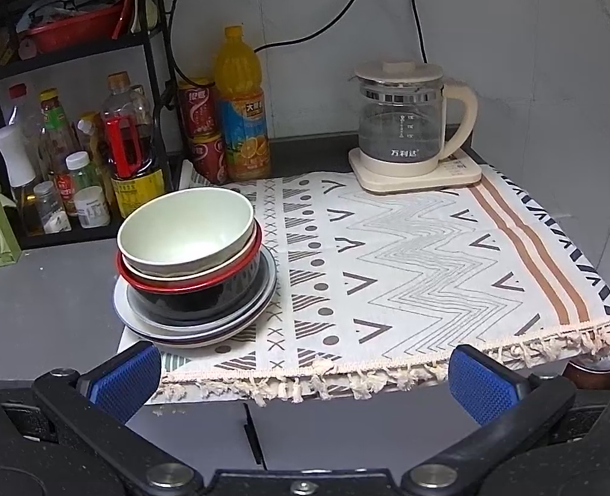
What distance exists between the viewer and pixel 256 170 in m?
0.795

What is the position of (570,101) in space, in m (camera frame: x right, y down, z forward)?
(0.622, -0.339, 0.875)

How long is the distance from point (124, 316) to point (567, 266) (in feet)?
1.899

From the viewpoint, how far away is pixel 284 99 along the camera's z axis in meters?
0.815

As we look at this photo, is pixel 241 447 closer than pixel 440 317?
No

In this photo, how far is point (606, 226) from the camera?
3.664ft

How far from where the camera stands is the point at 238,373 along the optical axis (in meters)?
0.459

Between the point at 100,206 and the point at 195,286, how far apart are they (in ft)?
1.224

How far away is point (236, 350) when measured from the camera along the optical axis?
0.482 m

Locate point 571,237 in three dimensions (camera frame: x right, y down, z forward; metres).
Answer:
(0.756, -0.026, 1.113)

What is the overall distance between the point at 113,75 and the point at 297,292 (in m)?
0.416

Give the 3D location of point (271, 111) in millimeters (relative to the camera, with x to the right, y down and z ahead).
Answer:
(-64, -260, 828)

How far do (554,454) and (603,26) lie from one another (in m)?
1.102

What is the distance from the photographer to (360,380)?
0.465 m

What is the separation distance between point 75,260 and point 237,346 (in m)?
0.346

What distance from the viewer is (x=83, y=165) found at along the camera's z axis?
65.2cm

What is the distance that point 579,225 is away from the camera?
1098 mm

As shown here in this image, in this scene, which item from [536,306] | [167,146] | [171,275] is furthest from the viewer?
[167,146]

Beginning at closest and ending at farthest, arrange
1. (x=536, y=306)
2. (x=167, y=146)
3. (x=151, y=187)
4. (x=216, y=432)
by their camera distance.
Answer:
(x=536, y=306), (x=216, y=432), (x=151, y=187), (x=167, y=146)

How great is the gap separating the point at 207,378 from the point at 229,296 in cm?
9.2

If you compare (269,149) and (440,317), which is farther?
(269,149)

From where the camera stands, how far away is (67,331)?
523mm

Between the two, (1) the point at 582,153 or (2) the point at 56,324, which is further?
(1) the point at 582,153
